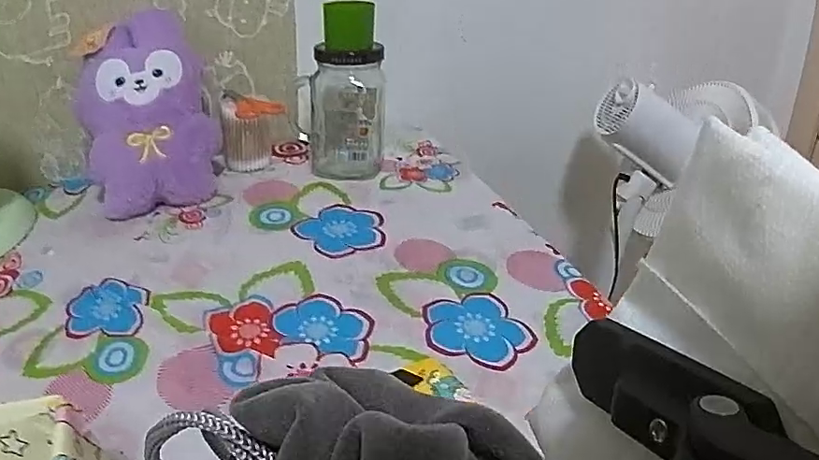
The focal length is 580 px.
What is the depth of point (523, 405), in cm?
35.5
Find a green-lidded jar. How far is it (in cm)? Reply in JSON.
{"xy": [350, 97], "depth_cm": 55.6}
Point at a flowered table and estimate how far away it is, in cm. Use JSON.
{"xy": [327, 247], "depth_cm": 49.9}
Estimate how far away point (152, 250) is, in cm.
49.4
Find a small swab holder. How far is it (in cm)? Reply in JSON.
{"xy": [246, 130], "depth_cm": 59.3}
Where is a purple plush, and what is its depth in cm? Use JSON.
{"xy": [145, 115], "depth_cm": 51.1}
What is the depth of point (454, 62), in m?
0.719
